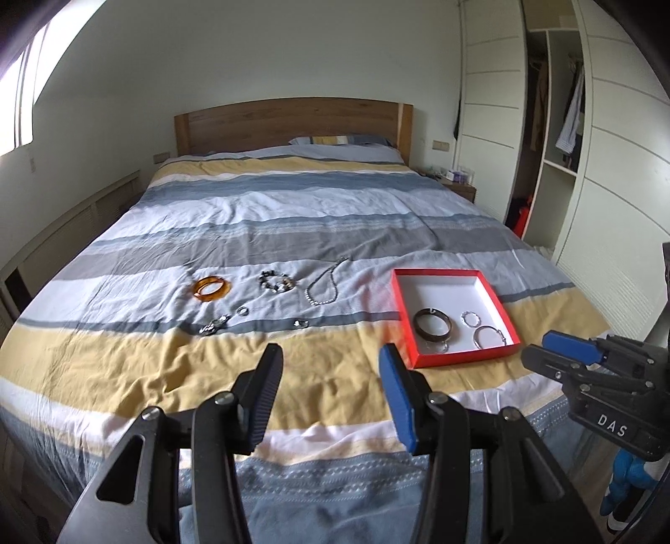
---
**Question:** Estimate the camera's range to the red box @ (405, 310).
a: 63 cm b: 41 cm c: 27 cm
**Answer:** b: 41 cm

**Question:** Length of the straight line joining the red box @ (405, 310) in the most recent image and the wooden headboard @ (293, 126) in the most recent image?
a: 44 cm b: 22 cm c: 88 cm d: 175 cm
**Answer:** d: 175 cm

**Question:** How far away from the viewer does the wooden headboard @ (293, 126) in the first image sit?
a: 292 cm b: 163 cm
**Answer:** b: 163 cm

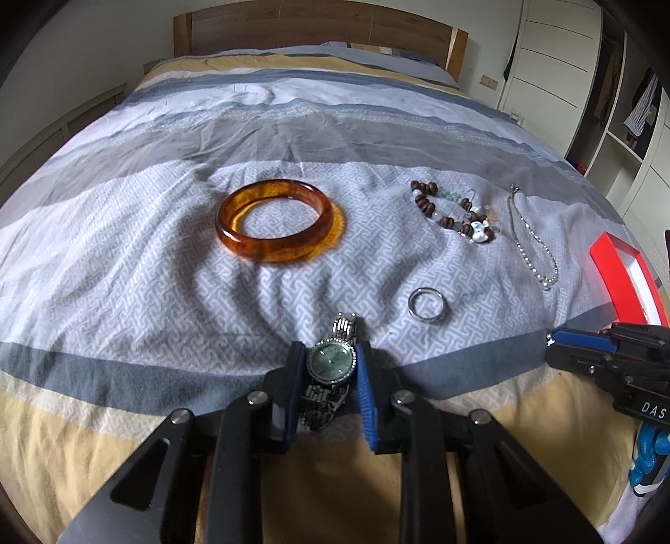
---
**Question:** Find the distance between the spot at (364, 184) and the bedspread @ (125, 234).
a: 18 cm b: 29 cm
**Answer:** a: 18 cm

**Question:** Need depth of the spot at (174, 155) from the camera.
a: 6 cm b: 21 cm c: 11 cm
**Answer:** b: 21 cm

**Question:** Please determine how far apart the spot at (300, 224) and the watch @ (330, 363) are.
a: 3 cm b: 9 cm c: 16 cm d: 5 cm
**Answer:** b: 9 cm

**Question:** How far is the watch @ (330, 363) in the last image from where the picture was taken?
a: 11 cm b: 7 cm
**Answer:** a: 11 cm

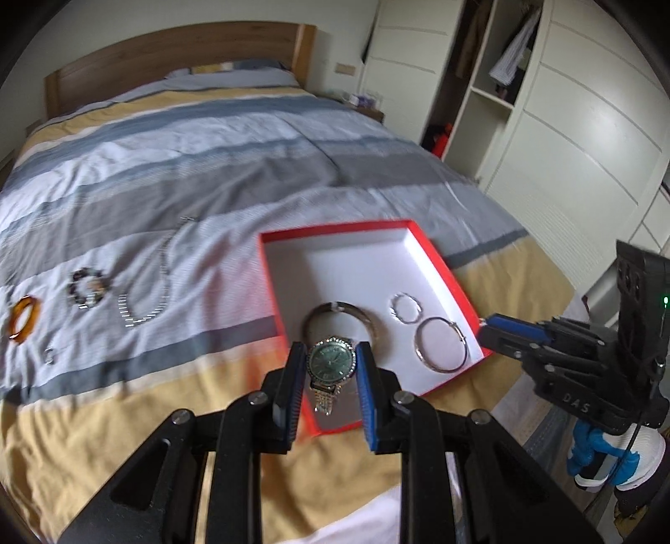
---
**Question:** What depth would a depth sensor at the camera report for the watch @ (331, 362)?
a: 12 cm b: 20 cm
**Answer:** a: 12 cm

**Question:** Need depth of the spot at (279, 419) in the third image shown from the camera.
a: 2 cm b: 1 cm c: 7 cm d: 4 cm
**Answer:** c: 7 cm

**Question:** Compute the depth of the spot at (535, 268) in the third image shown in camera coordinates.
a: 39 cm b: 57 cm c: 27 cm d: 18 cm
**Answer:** a: 39 cm

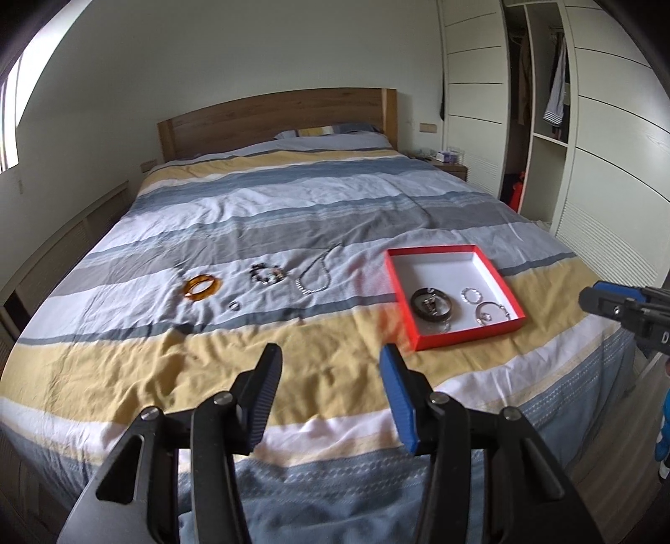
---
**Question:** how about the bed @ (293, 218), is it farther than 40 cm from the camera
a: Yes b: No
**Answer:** a: Yes

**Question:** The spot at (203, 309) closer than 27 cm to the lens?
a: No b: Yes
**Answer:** a: No

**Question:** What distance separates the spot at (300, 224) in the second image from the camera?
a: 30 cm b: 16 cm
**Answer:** b: 16 cm

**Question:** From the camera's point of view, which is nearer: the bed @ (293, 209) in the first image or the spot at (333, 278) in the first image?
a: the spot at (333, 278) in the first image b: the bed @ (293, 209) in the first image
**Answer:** a: the spot at (333, 278) in the first image

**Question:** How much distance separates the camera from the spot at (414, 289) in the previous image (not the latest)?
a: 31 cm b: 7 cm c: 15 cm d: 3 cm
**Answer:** a: 31 cm

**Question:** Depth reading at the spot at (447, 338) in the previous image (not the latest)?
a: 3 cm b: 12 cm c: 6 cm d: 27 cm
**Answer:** d: 27 cm

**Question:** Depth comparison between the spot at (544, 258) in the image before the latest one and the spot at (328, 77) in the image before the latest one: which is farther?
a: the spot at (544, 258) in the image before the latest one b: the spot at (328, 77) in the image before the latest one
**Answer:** b: the spot at (328, 77) in the image before the latest one

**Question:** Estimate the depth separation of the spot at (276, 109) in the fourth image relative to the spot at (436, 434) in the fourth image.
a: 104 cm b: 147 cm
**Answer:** b: 147 cm

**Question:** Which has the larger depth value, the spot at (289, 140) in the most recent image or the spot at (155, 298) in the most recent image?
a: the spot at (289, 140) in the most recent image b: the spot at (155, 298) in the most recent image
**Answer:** a: the spot at (289, 140) in the most recent image

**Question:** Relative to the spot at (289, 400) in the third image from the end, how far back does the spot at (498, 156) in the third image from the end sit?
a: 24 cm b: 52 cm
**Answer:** a: 24 cm

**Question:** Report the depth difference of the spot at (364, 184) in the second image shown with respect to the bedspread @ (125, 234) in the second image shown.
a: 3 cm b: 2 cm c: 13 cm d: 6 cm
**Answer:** d: 6 cm

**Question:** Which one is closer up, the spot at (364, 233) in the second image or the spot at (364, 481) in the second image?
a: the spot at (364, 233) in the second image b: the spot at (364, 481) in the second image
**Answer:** b: the spot at (364, 481) in the second image

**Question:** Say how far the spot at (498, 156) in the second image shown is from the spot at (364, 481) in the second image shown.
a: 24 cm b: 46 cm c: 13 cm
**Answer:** b: 46 cm

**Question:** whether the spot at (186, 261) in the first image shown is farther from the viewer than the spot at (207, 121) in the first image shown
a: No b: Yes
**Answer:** a: No

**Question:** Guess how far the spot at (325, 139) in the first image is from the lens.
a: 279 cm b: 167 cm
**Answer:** b: 167 cm

